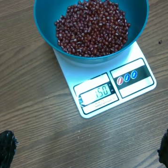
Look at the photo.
Side offset from my fingertips to the display at (101, 92)?
2.0 cm to the right
Side offset from my fingertips to the small flat white digital scale at (114, 87)?
4.4 cm to the right
Quick check: fingertips to the small flat white digital scale at (114, 87), along the approach axis, how far?
about 18.0 cm
